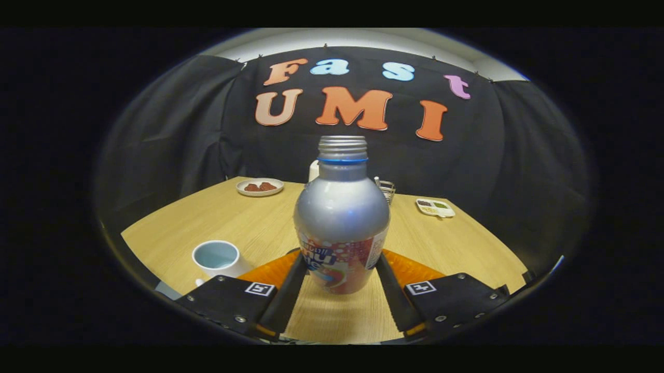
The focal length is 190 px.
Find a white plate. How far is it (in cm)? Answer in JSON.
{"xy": [260, 187], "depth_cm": 57.3}
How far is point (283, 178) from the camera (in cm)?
81.3
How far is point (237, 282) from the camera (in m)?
0.07
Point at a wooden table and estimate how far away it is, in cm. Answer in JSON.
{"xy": [456, 243], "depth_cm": 37.6}
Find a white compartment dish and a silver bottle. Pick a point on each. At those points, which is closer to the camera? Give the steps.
White compartment dish: pixel (435, 207), depth ≈ 59.6 cm
Silver bottle: pixel (341, 217), depth ≈ 9.4 cm
Comparison: 9.4 < 59.6
Closer: silver bottle
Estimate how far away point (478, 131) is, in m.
0.62
